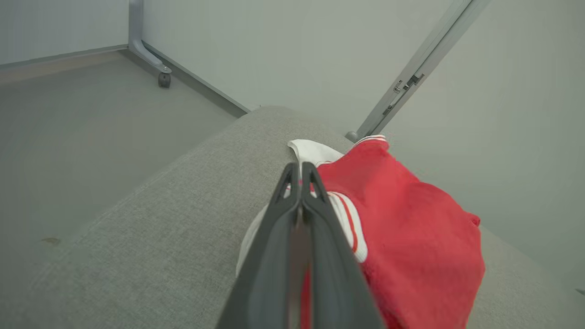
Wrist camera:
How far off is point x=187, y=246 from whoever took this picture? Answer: 19.3 centimetres.
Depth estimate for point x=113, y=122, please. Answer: 66.1 centimetres.
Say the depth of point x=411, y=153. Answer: 68.3 centimetres.
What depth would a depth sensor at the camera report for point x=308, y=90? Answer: 70.5 centimetres.
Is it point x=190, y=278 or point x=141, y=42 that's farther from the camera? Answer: Point x=141, y=42.
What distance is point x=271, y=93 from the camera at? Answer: 76.1 centimetres.
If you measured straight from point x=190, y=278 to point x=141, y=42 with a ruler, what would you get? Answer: 98.7 centimetres.
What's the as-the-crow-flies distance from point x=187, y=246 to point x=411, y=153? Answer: 67.5 centimetres.
